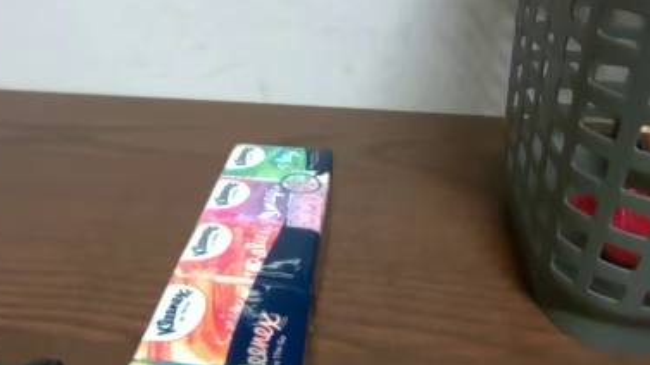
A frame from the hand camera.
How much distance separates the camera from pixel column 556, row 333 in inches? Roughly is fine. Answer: 13 inches
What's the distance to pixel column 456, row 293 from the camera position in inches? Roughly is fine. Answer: 14 inches
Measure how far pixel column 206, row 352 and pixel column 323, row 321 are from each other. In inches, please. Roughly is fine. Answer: 4 inches
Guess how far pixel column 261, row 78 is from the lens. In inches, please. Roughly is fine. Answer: 24 inches
